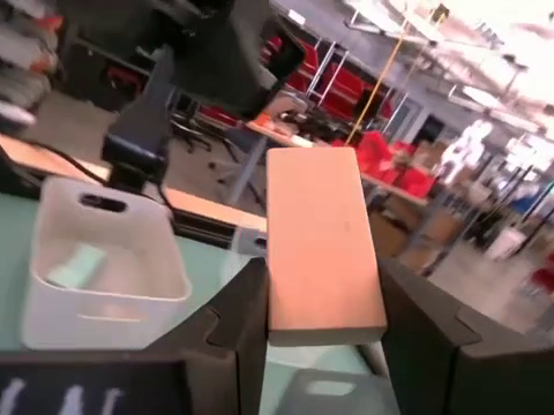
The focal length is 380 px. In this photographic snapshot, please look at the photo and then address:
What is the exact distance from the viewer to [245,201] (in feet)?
10.68

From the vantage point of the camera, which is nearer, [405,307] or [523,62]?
[405,307]

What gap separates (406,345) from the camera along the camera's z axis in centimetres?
7.9

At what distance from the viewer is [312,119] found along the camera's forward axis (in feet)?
8.68

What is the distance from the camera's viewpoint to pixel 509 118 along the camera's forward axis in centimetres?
453.2

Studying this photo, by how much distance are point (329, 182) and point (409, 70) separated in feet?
17.35

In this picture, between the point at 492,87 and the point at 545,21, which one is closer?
the point at 545,21

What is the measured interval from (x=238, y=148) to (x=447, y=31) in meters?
3.19

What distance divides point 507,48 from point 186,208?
16.507 feet

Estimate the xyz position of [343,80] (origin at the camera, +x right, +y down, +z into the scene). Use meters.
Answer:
(0.798, -1.536, 4.499)

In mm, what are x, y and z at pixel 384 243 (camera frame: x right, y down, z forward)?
(1064, 359, 3680)

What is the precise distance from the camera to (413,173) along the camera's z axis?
2.94 meters

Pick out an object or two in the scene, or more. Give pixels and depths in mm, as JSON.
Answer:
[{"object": "salmon bar", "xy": [320, 241], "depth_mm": 101}]

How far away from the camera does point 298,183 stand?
11.2cm

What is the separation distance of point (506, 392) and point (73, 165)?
66.1 cm

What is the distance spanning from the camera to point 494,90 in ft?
15.00

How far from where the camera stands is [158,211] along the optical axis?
47.1cm

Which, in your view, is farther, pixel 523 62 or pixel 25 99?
pixel 523 62
